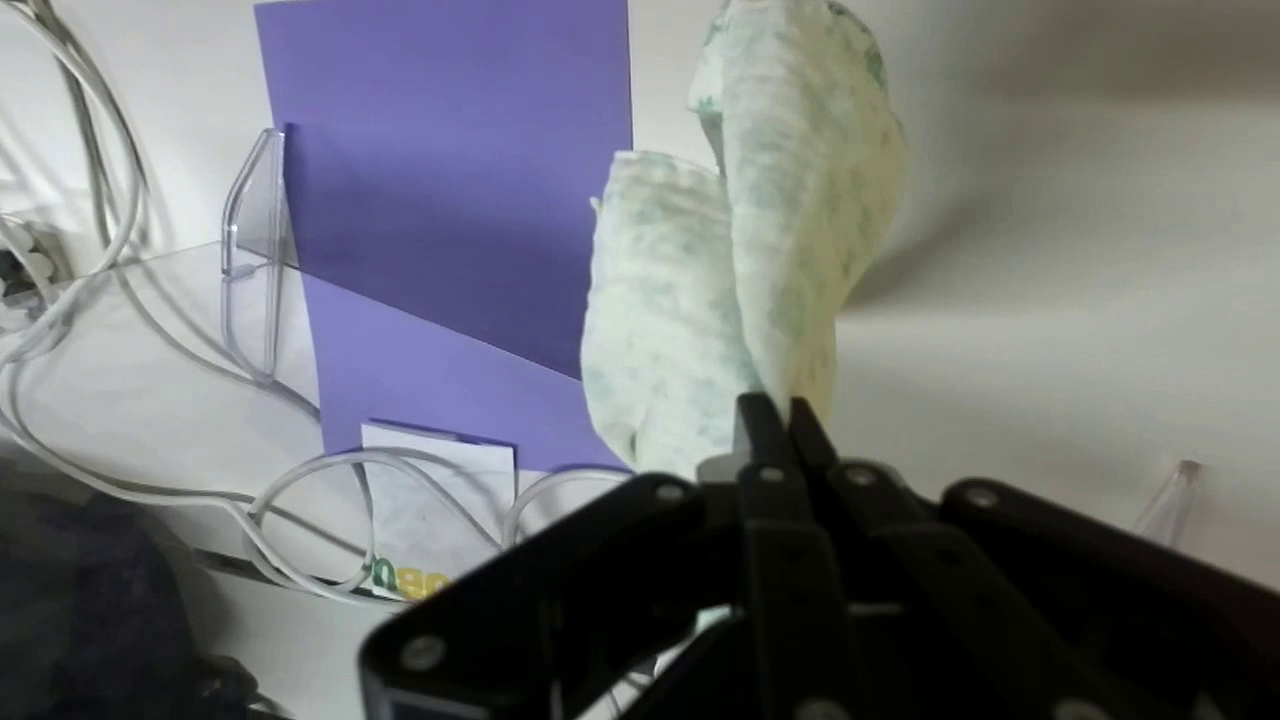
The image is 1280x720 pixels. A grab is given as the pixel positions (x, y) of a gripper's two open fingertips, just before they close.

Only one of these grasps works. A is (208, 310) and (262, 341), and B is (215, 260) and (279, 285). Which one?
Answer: B

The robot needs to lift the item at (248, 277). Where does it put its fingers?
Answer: [[211, 211], [290, 233]]

